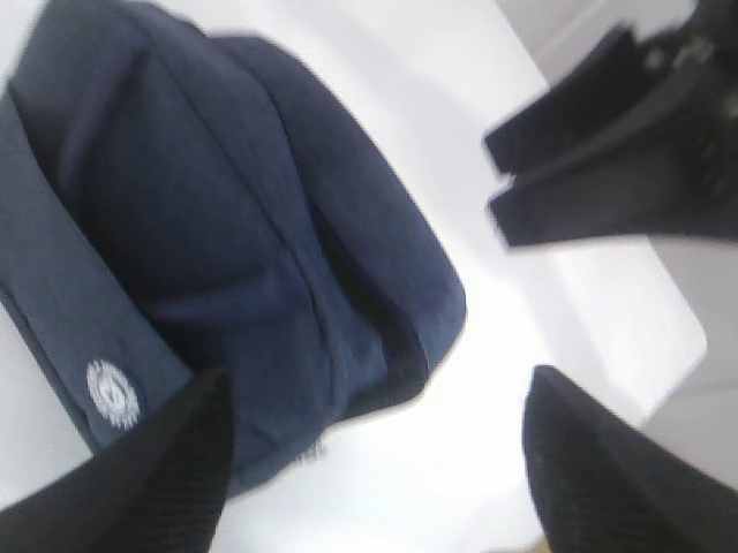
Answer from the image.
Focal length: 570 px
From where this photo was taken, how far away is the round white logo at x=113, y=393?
It's about 26.4 centimetres away.
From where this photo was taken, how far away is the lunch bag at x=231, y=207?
It's about 20.4 centimetres away.
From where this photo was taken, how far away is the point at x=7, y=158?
It's about 24.1 centimetres away.
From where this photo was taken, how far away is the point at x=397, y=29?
It's about 59.9 centimetres away.
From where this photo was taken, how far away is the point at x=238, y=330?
It's about 22.0 centimetres away.
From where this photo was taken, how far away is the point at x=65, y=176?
It's about 23.4 centimetres away.
